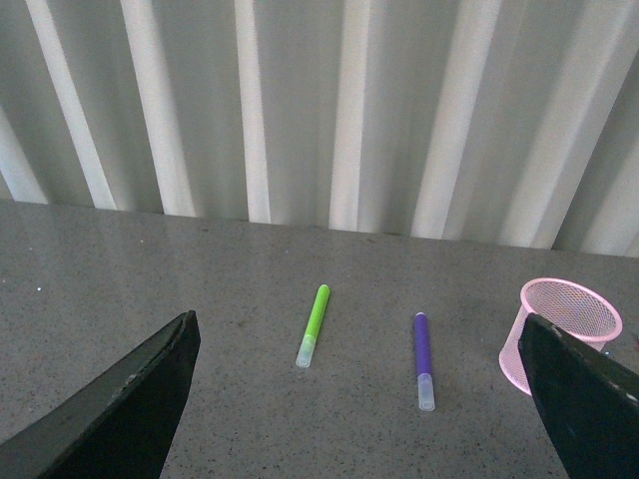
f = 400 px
Q: Of the spot at (284, 68) and the spot at (235, 158), which has the smaller depth?
A: spot at (284, 68)
Q: How far is the spot at (171, 32) to the spot at (235, 158) in cm? Number only.
A: 21
Q: I'd like the distance from the camera to the spot at (360, 225). Use cm. Number only.
A: 68
Q: What is the distance between the camera and the spot at (552, 59) in cm? Number only.
A: 54
Q: I want the one farther from the camera, the spot at (141, 141) or the spot at (171, 32).
A: spot at (141, 141)
Q: If you measured straight from the spot at (102, 283) to the spot at (284, 68) with a ruler, what would you get in cm? Number only.
A: 40
